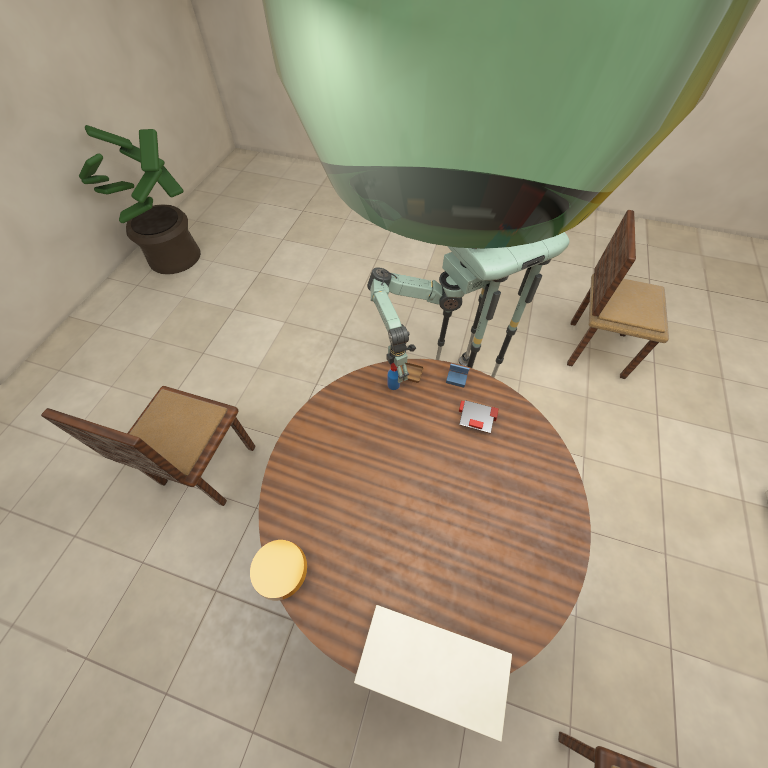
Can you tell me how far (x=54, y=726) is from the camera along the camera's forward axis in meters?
1.799

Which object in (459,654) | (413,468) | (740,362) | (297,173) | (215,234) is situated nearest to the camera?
(459,654)

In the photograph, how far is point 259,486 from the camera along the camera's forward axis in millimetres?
2392

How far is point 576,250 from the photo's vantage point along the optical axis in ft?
11.593

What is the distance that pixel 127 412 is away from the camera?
266.7cm

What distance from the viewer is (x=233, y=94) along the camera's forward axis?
13.164ft

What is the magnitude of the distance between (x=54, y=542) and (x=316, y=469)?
1.728 meters

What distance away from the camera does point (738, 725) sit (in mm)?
1793

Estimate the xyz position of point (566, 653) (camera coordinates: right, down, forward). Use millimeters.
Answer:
(886, 1309, 1939)

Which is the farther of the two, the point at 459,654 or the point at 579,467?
the point at 579,467

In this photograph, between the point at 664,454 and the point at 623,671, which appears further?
the point at 664,454

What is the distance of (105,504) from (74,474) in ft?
1.038

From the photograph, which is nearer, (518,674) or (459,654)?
(459,654)

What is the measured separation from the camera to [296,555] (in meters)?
1.439

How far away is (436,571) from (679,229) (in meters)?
3.980

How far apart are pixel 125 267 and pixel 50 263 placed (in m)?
0.584

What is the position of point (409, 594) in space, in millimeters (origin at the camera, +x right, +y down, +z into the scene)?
(91, 750, 1422)

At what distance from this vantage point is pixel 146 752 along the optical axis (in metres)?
1.750

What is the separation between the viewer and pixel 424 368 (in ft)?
6.402

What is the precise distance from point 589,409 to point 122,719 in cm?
301.8

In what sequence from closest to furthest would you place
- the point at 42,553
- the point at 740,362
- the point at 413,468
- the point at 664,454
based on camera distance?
the point at 413,468
the point at 42,553
the point at 664,454
the point at 740,362

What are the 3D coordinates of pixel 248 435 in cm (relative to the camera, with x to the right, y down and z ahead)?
(-81.3, 30.9, 239.6)

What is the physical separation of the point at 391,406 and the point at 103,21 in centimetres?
349.2
